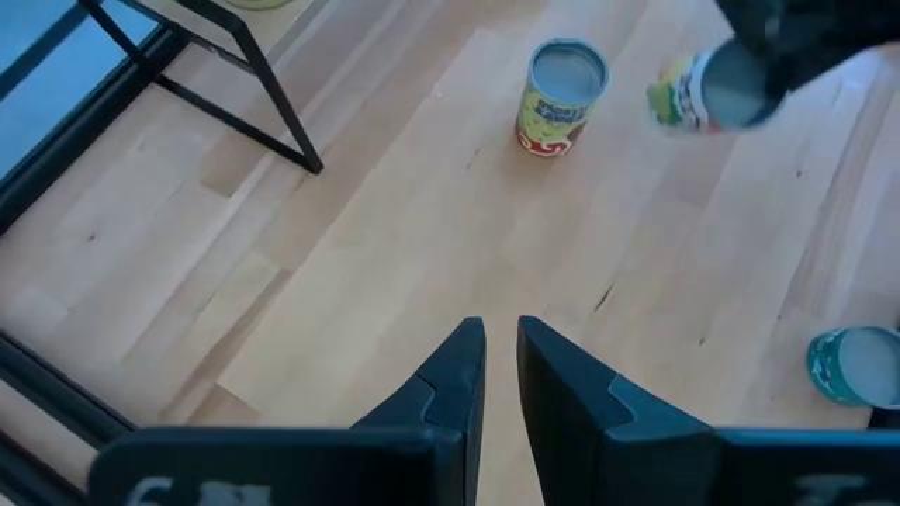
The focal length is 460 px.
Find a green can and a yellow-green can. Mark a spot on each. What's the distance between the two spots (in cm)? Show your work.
Green can: at (854, 352), depth: about 35.4 cm
Yellow-green can: at (567, 82), depth: about 36.3 cm
Offset in the image plane: about 31.0 cm
Depth offset = 36.3 - 35.4 = 0.9 cm
Distance = sqrt(offset in the image plane^2 + depth offset^2) = sqrt(31.0^2 + 0.9^2) = 31.0 cm
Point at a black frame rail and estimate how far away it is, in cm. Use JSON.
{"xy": [239, 30], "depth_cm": 25.5}
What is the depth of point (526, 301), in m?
0.392
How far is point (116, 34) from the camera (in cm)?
40.7
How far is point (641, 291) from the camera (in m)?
0.396
